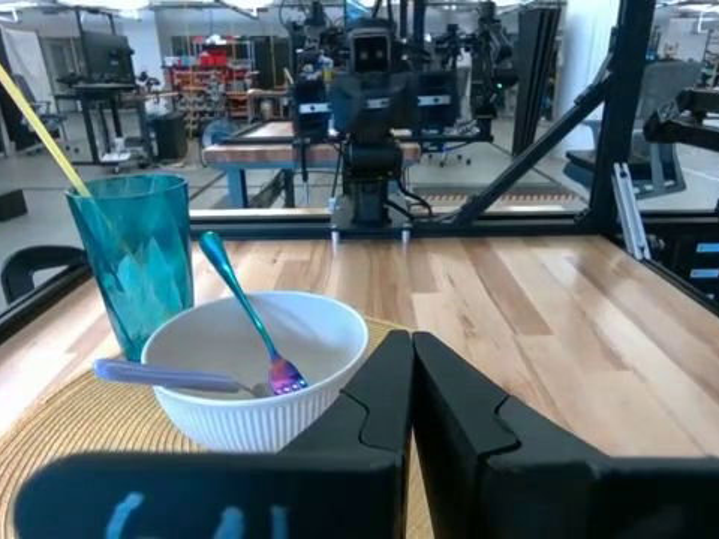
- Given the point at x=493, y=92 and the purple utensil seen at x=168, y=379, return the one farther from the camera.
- the point at x=493, y=92
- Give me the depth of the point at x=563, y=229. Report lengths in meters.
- around 0.77 m
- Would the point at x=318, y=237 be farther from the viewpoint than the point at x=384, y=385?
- yes
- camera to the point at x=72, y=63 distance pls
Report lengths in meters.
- around 4.54 m
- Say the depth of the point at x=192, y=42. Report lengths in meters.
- around 4.59 m
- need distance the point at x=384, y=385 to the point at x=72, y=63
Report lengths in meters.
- around 5.54 m
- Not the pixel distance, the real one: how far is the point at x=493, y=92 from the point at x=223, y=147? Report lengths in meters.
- around 1.18 m
